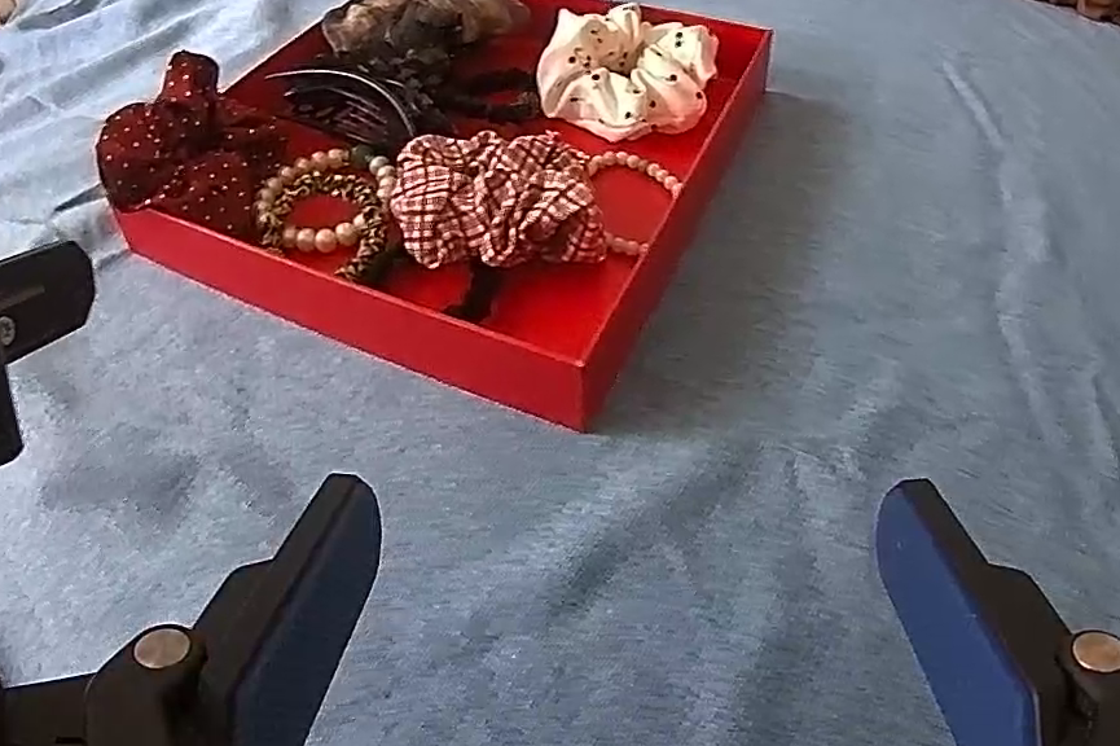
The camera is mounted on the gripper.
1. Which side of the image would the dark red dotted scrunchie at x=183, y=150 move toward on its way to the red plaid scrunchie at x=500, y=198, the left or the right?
right
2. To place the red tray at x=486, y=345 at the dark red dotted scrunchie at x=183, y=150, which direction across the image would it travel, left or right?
left
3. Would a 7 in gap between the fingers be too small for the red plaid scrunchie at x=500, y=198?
no
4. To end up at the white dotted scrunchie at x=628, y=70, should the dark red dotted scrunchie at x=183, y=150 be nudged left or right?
right
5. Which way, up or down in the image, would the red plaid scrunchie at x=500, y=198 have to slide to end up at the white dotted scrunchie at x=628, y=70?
up
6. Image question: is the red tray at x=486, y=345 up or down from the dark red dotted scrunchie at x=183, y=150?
down
